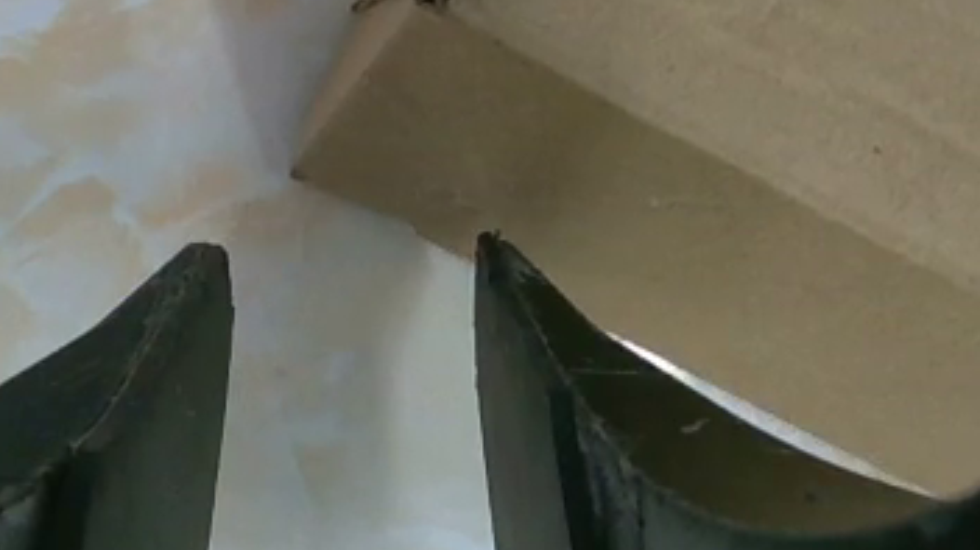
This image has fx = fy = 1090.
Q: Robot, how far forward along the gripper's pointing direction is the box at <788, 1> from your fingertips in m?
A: 0.006
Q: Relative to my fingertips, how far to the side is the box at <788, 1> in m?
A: 0.048 to the right
